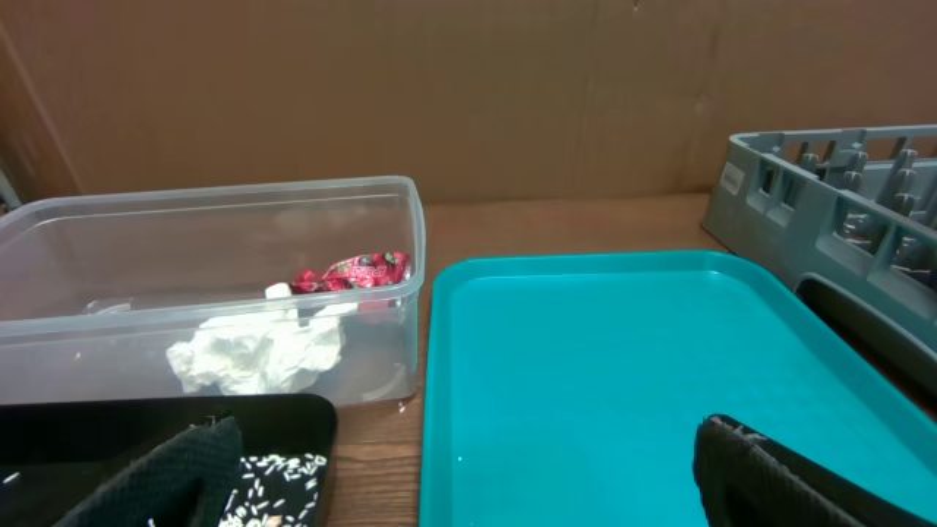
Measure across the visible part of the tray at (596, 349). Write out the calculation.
True span ≈ 30.5 cm
Edges: (427, 390), (892, 387)
Apparent span = √((892 - 427)² + (390 - 387)²) = 465 px
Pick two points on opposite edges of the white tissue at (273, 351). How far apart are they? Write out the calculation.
True span ≈ 9.7 cm
Edges: (171, 362), (341, 345)
Apparent span = √((341 - 171)² + (362 - 345)²) = 171 px
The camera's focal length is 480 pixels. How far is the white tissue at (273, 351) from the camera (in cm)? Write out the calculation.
Distance = focal length · true span / apparent span = 480 · 9.7 / 171 = 27.2 cm
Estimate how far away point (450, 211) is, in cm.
60.0
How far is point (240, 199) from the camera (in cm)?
40.7
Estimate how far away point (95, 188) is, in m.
0.611
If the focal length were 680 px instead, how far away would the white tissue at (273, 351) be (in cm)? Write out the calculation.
Distance = focal length · true span / apparent span = 680 · 9.7 / 171 = 38.6 cm
